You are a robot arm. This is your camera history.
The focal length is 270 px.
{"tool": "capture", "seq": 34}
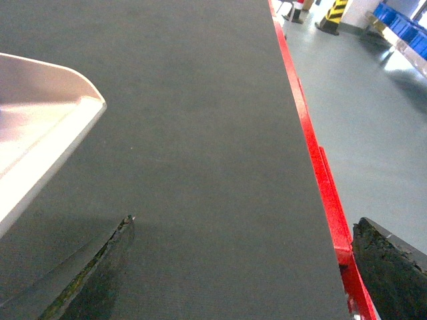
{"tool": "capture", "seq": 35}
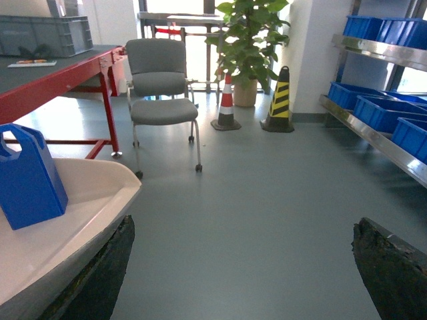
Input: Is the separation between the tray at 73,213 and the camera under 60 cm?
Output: Yes
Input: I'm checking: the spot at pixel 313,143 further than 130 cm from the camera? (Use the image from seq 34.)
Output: No
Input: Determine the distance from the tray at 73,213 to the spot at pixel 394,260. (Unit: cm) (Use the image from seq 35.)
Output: 27.3 cm
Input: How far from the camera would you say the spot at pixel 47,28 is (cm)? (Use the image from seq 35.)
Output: 163.3 cm
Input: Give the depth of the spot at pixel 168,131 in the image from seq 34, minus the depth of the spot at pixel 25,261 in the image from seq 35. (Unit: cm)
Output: 24.5 cm
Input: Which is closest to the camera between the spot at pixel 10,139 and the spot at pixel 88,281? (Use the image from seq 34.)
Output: The spot at pixel 88,281
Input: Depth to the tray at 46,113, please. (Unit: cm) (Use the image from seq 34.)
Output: 23.3 cm
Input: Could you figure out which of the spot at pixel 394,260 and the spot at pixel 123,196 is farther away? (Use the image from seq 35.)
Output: The spot at pixel 123,196
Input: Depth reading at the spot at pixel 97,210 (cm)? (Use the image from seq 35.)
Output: 26.8 cm
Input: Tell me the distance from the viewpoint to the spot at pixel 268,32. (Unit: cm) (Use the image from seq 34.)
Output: 90.4 cm
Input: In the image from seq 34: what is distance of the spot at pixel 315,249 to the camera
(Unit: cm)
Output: 37.0 cm
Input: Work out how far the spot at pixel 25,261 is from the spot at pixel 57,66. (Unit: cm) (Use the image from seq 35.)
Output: 160.5 cm
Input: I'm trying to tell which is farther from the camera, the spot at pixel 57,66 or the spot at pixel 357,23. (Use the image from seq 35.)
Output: The spot at pixel 357,23
